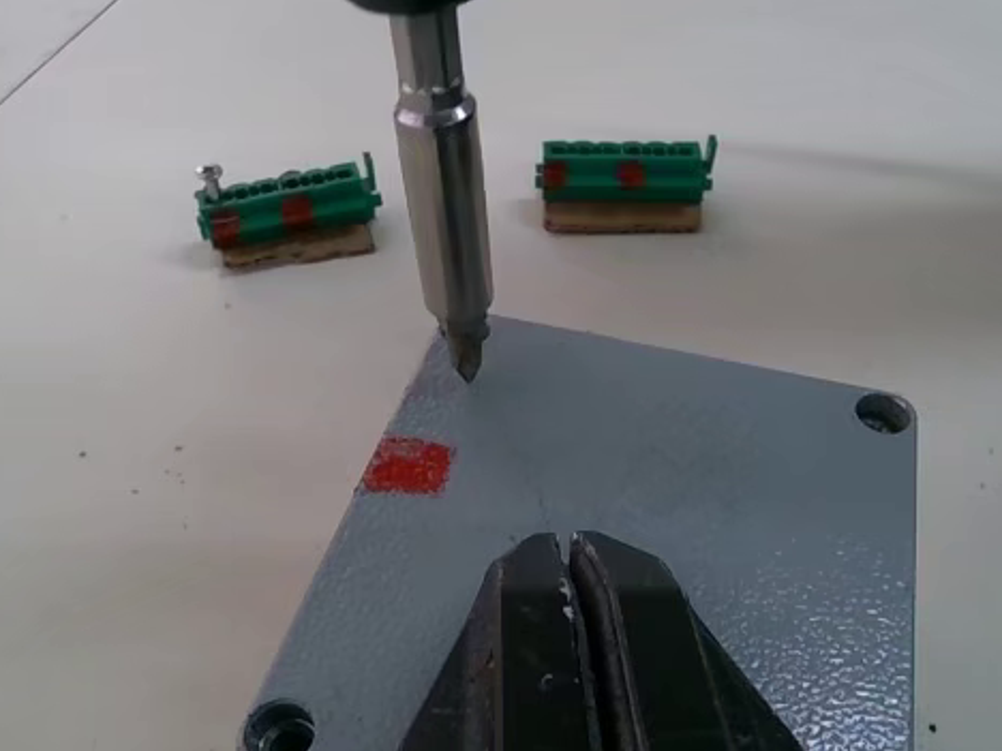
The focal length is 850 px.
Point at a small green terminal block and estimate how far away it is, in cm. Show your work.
Pixel: (328, 197)
Edges: (199, 209), (378, 194)
Size in the image = √((378 − 199)² + (209 − 194)²) = 180 px
Physical size ≈ 4.6 cm
Depth = focal length × physical size / size in the image = 850 × 4.6 / 180 = 21.7 cm
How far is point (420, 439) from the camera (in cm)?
11.4
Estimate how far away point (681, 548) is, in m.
0.103
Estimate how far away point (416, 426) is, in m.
0.115
